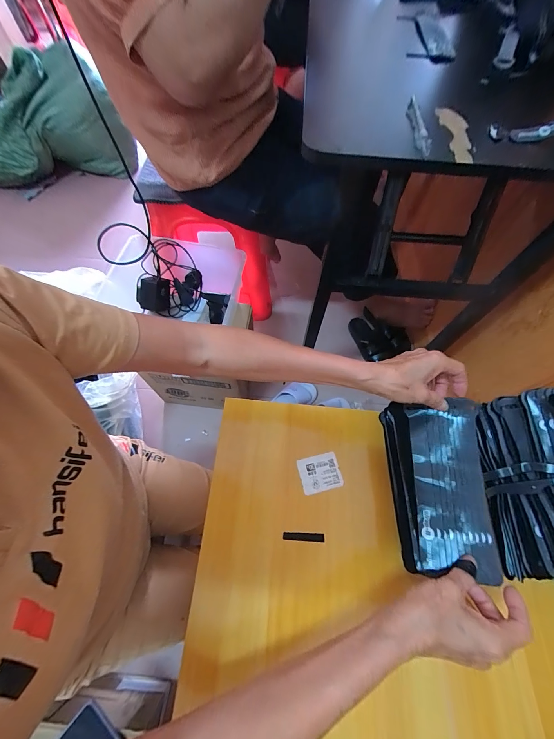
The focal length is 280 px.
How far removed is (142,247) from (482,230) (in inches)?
28.65

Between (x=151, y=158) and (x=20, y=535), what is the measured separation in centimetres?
71.0

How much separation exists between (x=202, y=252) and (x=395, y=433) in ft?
1.982

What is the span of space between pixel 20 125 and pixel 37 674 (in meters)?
2.049

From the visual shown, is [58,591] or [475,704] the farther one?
[475,704]

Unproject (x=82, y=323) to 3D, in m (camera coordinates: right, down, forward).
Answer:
(-0.161, -0.039, 0.234)

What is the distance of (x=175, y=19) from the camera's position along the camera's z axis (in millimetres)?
356

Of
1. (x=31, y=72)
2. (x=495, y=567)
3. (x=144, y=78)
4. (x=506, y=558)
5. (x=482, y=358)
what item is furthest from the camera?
(x=31, y=72)

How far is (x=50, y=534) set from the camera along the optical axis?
0.218m

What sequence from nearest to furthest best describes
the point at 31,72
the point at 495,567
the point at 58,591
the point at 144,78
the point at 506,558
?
the point at 58,591 < the point at 495,567 < the point at 506,558 < the point at 144,78 < the point at 31,72

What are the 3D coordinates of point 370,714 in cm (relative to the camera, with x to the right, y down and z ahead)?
(10.5, 38.7, 31.6)

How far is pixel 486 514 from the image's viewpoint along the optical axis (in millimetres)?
325

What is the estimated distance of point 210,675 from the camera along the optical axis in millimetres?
307

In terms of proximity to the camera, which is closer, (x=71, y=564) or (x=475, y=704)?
(x=71, y=564)

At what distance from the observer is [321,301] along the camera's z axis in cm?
70.8

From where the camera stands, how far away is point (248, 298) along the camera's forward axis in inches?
40.37

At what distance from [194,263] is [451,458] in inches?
27.37

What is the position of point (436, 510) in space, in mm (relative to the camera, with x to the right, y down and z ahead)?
(190, 168, 336)

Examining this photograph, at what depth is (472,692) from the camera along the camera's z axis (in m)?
0.333

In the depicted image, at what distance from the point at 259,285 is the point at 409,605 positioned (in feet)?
3.130

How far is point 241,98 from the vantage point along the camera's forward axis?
1.764ft

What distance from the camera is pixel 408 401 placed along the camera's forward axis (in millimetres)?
328

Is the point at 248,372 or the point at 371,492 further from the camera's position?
the point at 371,492
